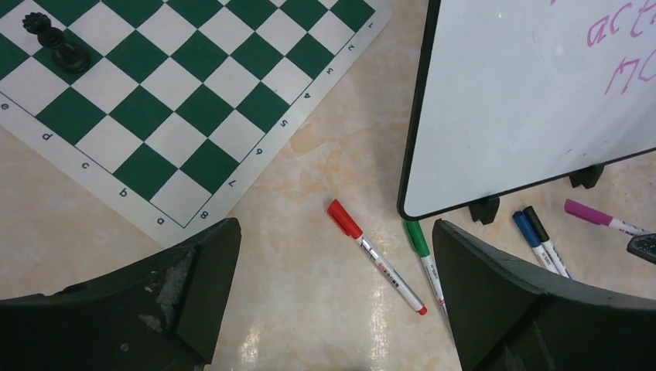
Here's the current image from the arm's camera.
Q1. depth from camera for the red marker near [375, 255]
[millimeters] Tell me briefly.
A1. Seen from the camera, the red marker near [375, 255] lies at a depth of 316 millimeters.

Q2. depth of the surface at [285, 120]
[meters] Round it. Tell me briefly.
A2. From the lens, the surface at [285, 120] is about 0.32 meters away.

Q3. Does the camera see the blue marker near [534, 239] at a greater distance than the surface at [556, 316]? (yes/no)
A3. Yes

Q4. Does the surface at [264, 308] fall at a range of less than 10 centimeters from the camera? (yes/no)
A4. No

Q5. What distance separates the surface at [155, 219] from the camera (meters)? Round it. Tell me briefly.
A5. The camera sees the surface at [155, 219] at a depth of 0.28 meters.

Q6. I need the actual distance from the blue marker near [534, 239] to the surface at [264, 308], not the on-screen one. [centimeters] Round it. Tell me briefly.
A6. The distance from the blue marker near [534, 239] to the surface at [264, 308] is 29 centimeters.

